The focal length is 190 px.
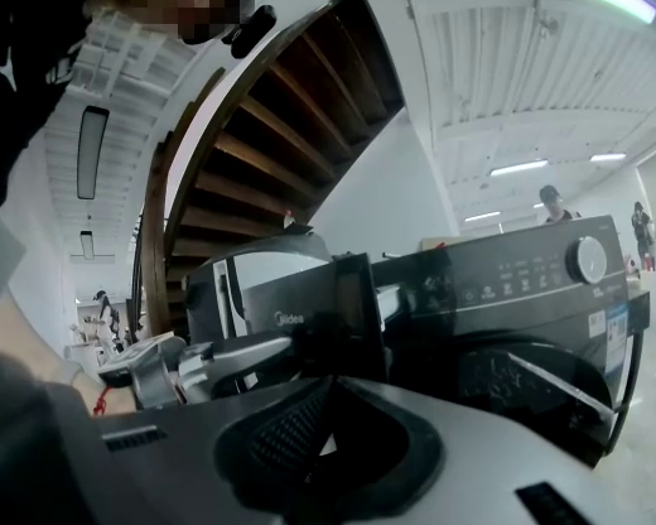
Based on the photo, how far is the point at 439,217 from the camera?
61.65 inches

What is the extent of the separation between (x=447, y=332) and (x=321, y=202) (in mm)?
1937

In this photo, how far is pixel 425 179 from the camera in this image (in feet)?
5.327

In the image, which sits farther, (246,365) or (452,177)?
(452,177)

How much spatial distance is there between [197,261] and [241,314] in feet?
4.181

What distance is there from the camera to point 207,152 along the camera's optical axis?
97.2 cm

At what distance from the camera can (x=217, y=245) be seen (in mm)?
1574

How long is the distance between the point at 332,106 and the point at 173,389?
1.868 meters

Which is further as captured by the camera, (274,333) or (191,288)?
(191,288)

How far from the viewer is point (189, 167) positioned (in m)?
1.036

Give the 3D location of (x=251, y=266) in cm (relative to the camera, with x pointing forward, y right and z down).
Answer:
(63.6, -26.4, 1.2)

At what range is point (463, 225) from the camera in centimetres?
476.5

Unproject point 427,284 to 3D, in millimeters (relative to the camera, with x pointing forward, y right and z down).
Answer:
(251, 142, 30)

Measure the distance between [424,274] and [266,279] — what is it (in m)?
0.507

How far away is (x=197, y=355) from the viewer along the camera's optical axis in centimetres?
13.4

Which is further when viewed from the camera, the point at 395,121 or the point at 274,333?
the point at 395,121

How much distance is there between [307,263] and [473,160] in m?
3.902

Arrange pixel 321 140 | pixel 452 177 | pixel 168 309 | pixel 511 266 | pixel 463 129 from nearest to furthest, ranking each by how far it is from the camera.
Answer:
pixel 511 266 → pixel 168 309 → pixel 321 140 → pixel 463 129 → pixel 452 177

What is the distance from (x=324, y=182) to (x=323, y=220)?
0.401 m

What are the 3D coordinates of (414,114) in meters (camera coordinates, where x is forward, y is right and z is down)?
(1.601, 0.848, -1.535)

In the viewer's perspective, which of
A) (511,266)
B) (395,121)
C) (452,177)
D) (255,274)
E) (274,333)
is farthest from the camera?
(452,177)

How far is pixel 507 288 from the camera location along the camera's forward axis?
19.2cm

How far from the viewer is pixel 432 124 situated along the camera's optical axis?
1755 mm
